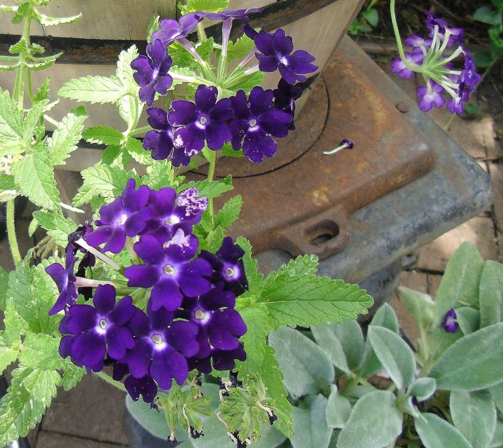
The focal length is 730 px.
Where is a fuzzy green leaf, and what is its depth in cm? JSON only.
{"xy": [312, 300], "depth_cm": 23.3}
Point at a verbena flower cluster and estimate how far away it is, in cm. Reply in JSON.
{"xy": [172, 301], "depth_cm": 19.5}
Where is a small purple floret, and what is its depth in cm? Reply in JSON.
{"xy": [121, 219], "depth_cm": 20.8}
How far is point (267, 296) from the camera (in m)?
0.238
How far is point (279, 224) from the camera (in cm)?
33.7
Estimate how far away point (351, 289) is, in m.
0.230
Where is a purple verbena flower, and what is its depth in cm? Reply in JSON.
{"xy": [169, 270], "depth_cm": 19.9}
